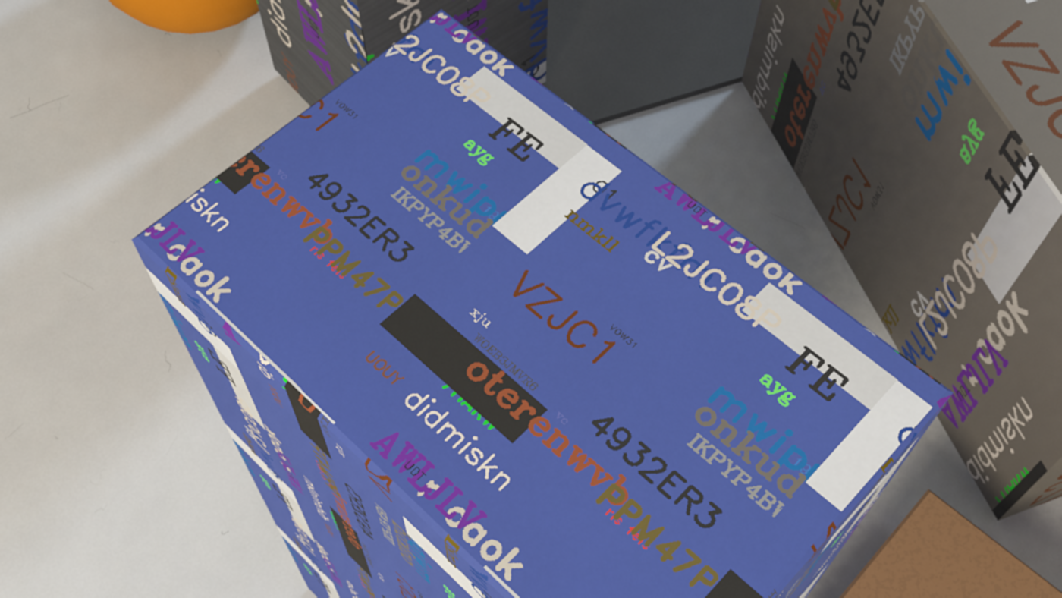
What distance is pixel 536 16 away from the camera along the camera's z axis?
389 mm

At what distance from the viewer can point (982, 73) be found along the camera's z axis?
29.3 centimetres

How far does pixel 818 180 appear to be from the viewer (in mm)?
391

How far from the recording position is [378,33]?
1.117ft

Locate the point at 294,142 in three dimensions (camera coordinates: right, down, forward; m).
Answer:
(-0.037, -0.024, 0.190)

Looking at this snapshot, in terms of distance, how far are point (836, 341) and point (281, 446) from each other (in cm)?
9.4

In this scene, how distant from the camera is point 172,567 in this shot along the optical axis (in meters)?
0.338

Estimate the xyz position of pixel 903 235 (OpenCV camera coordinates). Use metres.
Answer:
(0.107, -0.018, 0.349)

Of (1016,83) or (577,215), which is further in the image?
(1016,83)

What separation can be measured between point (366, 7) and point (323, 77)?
0.060 meters

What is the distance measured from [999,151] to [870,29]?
5.9 centimetres

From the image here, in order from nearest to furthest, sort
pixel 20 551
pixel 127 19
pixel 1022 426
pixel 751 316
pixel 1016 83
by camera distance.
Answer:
pixel 751 316, pixel 1016 83, pixel 1022 426, pixel 20 551, pixel 127 19

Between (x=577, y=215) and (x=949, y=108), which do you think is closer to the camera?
(x=577, y=215)

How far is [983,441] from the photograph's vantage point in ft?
1.117

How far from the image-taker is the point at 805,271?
15.28 inches

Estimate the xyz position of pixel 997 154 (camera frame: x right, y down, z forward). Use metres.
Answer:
(0.113, -0.035, 0.293)

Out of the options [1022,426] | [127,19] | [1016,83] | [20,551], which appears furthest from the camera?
[127,19]

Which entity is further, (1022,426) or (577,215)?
(1022,426)

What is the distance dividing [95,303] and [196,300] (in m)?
0.222

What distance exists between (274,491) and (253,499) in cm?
10.2

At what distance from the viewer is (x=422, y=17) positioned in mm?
350

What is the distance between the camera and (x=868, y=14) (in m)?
0.331

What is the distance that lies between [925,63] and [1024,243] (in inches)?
2.10
